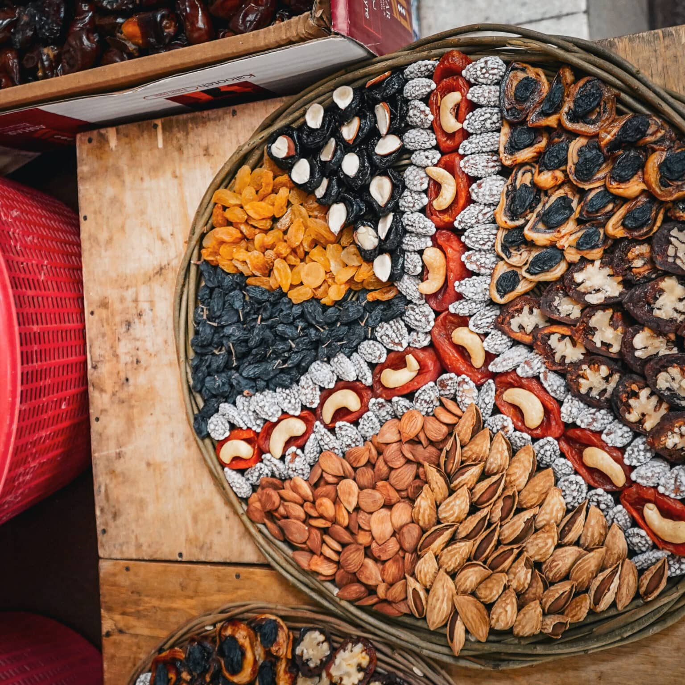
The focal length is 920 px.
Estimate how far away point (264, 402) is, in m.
0.572
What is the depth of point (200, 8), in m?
0.564
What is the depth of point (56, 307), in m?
0.629
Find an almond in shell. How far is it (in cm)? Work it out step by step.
Location: (439, 600)
Edges: (434, 629), (444, 571)
Size in pixels = √((444 - 434)² + (629 - 571)²) = 59 px
Actual size ≈ 3.4 cm
Distance from the camera = focal length · actual size / size in pixels = 920 · 3.4 / 59 = 53.0 cm
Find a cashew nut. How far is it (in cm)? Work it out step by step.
Location: (604, 464)
Edges: (584, 448), (625, 481)
Size in pixels = √((625 - 584)² + (481 - 448)²) = 53 px
Actual size ≈ 2.9 cm
Distance from the camera = focal length · actual size / size in pixels = 920 · 2.9 / 53 = 50.3 cm
